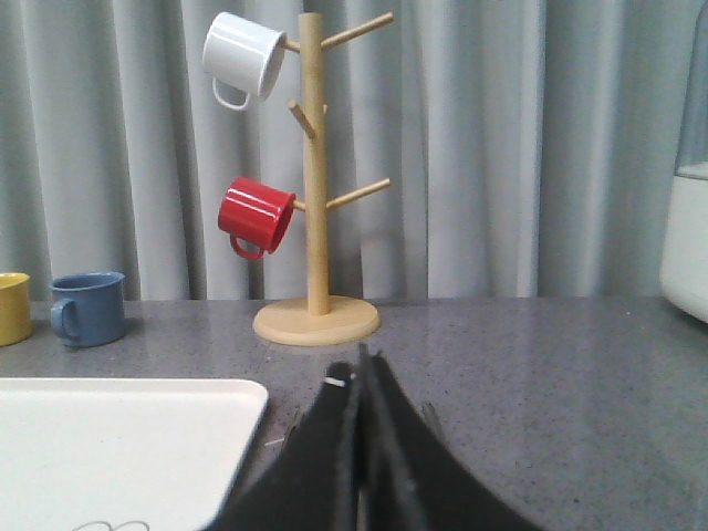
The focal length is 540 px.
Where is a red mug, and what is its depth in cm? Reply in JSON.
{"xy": [254, 216], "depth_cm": 59.3}
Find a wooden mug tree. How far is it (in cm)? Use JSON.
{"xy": [316, 221], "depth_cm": 61.4}
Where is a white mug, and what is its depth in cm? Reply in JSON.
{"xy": [243, 55], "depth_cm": 53.9}
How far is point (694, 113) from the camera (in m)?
0.651
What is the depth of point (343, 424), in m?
0.086
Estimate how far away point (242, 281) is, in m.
0.743
